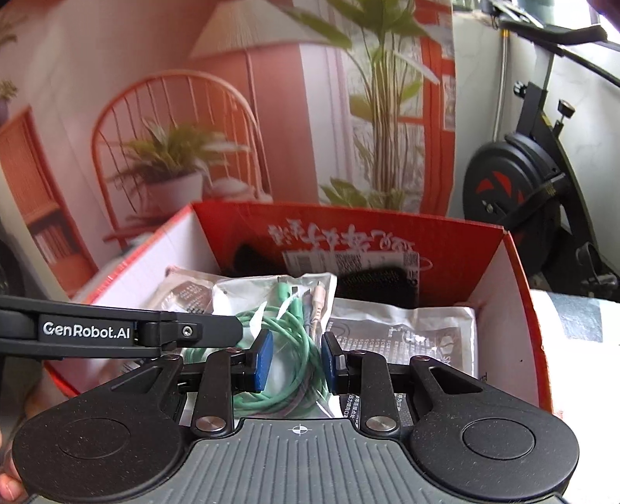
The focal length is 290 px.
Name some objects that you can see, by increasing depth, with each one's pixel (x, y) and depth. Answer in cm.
- black plastic object: [475, 439], 4.4 cm
- red cardboard box: [477, 266], 21.3 cm
- silver plastic packet: [189, 296], 23.3 cm
- black plastic object: [391, 285], 25.2 cm
- black plastic object: [247, 261], 29.3 cm
- black plastic object: [500, 177], 73.9 cm

